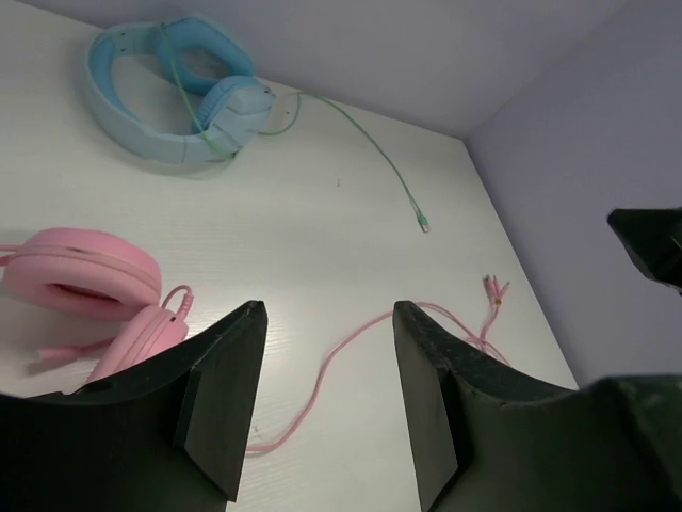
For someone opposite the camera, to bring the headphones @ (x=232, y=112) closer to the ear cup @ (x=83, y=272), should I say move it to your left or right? Right
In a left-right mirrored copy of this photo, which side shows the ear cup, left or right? Right
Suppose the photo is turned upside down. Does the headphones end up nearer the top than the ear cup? No
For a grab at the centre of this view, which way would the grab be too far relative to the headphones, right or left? Right
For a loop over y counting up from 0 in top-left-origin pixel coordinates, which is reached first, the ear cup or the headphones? The headphones
